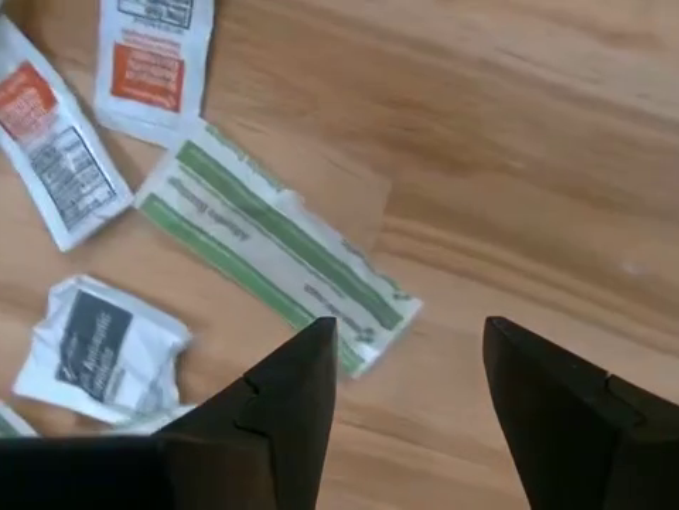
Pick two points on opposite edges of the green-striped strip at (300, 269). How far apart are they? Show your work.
Actual size ≈ 8.9 cm
Endpoints: (165, 159), (391, 342)
Apparent size = √((391 − 165)² + (342 − 159)²) = 291 px
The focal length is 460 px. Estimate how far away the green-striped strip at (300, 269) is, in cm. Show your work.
Distance from the camera = focal length × actual size / apparent size = 460 × 8.9 / 291 = 14.1 cm
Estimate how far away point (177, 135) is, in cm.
13.6
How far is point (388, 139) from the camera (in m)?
0.13
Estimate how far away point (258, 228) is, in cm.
14.0
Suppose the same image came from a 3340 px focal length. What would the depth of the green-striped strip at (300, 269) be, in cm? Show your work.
Distance from the camera = focal length × actual size / apparent size = 3340 × 8.9 / 291 = 102.2 cm
